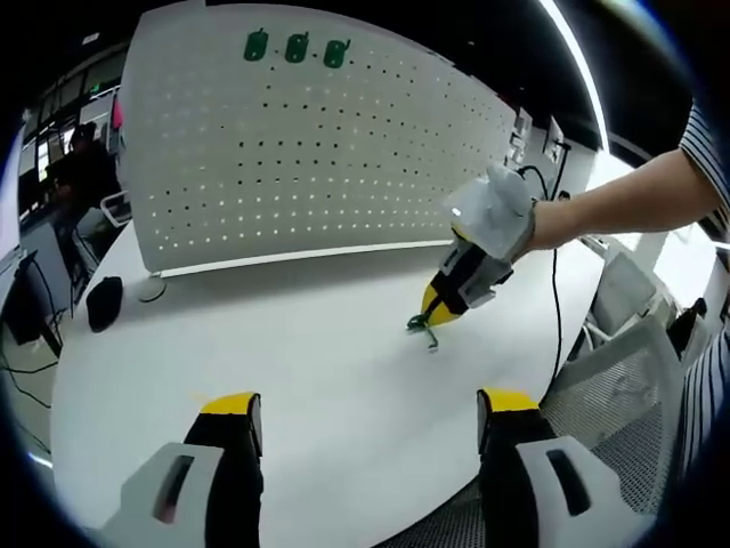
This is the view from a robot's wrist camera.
At what distance from the camera does the pegboard near (295, 138) appear?
Answer: 27 cm
I'd like the distance from the camera to the white table near (309, 343).
Answer: 25 cm
From where the camera stands, is pixel (467, 148) or pixel (188, 164) closer?
Answer: pixel (188, 164)
If I'm looking through this camera, how far away is pixel (367, 239)?
Answer: 42 cm
From this vantage point, how far off is pixel (362, 266)?
Answer: 39 cm
50 cm: is pixel (371, 218) farther than that from the camera?
Answer: no
